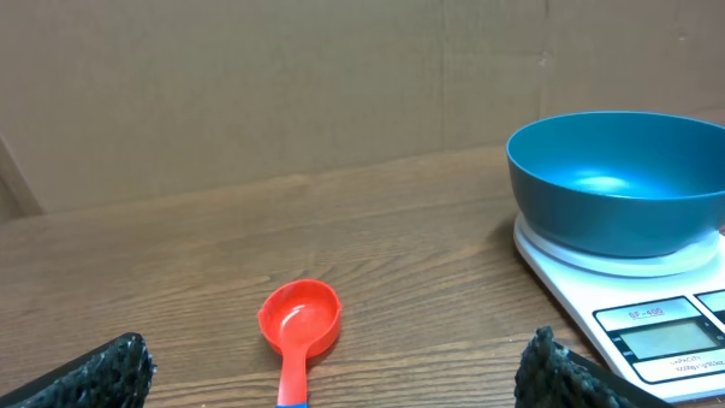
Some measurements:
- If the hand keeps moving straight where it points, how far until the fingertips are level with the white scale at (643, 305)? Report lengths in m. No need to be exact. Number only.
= 0.15
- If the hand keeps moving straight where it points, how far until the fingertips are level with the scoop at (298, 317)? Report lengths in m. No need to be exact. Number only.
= 0.19
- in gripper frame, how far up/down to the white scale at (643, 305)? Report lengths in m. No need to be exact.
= down: 0.10
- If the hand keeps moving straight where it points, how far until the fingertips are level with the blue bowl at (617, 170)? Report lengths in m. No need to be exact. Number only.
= 0.28
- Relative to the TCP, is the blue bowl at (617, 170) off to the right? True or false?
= True.
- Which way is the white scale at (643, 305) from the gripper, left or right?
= right
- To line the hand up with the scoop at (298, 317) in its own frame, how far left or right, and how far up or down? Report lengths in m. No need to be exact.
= left: 0.04, then down: 0.15
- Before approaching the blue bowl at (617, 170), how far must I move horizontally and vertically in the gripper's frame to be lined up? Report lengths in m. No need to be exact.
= right: 0.26, then down: 0.05
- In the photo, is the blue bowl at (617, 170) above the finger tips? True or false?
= True.
